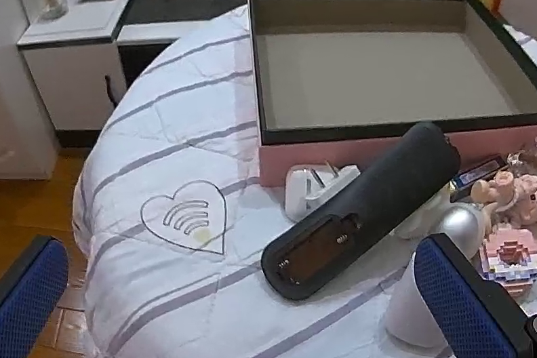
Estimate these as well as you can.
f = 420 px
To swap the heart drawing and the silver ball, which way should someone at the camera slide the silver ball, left or right?
Left
If this photo were printed on thin paper and viewed through the back against a light, would the silver ball appear to the left or right of the heart drawing?
Left
Which side of the image, left or right, is farther from the box located at (354, 64)?
Left
